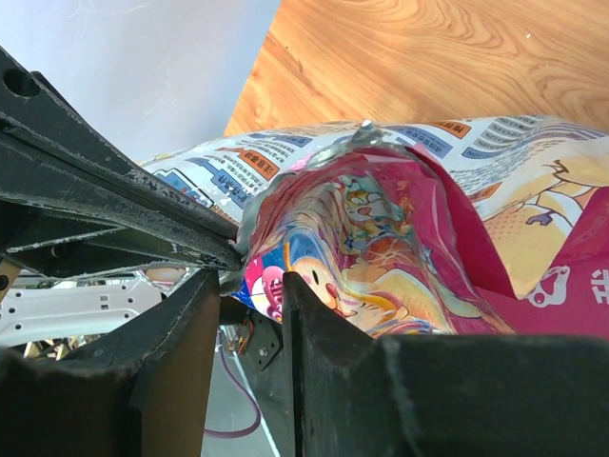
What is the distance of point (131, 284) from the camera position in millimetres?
471

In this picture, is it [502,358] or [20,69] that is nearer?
[502,358]

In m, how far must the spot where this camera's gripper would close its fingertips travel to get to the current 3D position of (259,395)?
0.48

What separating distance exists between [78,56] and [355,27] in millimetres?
383

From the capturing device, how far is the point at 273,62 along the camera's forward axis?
59.2 cm

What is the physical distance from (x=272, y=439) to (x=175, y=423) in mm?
522

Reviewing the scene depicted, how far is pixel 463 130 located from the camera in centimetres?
26.8

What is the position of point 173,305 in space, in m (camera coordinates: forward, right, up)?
(0.102, -0.034, -0.020)

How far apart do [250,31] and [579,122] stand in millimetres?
495

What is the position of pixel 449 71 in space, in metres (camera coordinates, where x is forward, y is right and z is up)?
(0.384, 0.131, 0.143)

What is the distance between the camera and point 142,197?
4.58 inches

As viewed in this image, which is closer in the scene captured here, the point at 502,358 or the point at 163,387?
the point at 502,358

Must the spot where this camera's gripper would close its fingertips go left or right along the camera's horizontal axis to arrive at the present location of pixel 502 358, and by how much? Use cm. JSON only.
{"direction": "right", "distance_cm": 3.6}

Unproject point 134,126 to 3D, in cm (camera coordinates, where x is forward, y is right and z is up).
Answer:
(65.9, -28.5, 17.2)

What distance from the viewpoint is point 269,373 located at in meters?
0.55

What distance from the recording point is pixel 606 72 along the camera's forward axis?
29.7 centimetres

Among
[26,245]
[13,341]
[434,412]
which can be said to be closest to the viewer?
[434,412]

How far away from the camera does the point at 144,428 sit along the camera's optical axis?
0.06 metres

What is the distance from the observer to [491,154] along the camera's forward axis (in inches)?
9.41

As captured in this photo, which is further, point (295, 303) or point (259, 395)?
point (259, 395)

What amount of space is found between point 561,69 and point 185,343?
0.34 meters

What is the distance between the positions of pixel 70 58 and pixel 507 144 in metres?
0.57

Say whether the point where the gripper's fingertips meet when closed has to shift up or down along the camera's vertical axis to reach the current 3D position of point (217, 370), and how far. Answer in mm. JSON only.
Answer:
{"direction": "down", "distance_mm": 215}

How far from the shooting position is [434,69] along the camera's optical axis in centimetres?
39.6

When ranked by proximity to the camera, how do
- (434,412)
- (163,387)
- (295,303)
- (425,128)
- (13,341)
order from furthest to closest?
(13,341), (425,128), (295,303), (163,387), (434,412)

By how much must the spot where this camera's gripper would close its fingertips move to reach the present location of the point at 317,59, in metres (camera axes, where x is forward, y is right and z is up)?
(0.372, 0.036, 0.232)

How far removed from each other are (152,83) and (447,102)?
456 millimetres
